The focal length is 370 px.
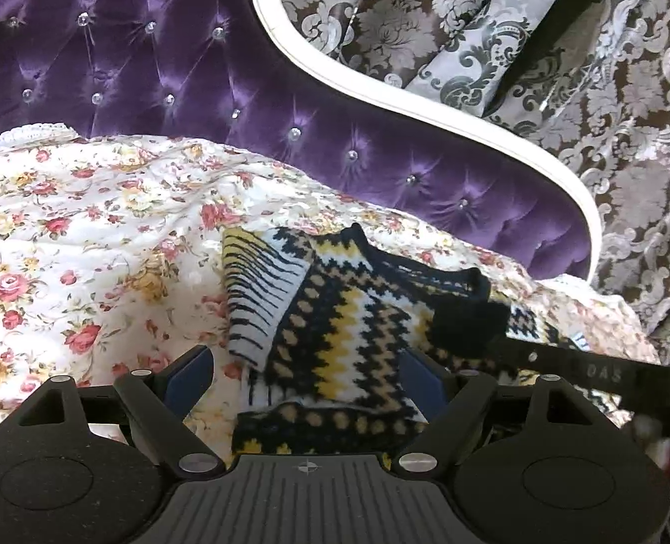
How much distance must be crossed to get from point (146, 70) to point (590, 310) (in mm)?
835

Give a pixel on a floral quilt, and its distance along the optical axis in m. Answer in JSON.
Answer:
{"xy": [62, 245], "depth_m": 0.212}

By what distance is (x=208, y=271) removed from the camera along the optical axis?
265 millimetres

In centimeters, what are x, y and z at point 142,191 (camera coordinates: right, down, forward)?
(-17.3, -7.3, 29.9)

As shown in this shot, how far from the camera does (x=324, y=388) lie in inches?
8.19

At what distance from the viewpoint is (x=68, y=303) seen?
18.4 cm

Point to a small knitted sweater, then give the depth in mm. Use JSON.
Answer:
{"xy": [341, 335], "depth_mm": 256}

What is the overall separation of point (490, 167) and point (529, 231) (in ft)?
0.438

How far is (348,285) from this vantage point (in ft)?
1.014

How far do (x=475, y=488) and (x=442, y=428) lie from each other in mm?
21

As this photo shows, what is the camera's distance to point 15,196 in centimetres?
22.0

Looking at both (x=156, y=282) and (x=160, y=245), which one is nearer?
(x=156, y=282)

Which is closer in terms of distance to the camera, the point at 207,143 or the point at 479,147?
the point at 207,143

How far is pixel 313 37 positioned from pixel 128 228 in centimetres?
39.0

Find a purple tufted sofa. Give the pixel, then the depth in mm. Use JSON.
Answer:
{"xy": [162, 60], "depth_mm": 388}

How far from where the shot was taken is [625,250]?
613mm

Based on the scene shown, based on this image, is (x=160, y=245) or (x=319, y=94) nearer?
(x=160, y=245)

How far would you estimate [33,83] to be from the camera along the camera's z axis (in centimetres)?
30.2

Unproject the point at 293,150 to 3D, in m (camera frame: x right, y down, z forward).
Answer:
(-0.056, -0.169, 0.497)

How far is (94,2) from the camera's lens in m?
0.294
